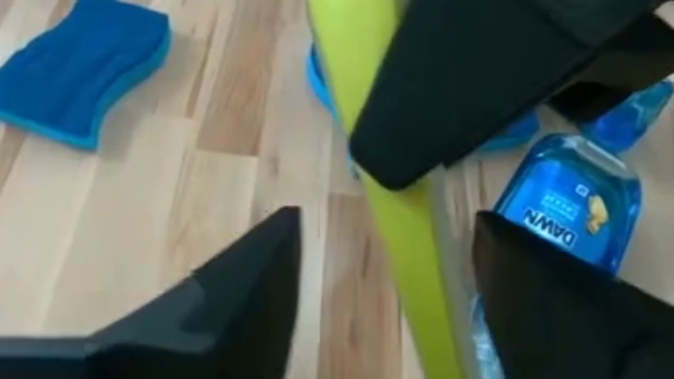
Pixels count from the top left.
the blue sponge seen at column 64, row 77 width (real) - 6.5cm
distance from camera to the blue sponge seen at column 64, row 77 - 31.8cm
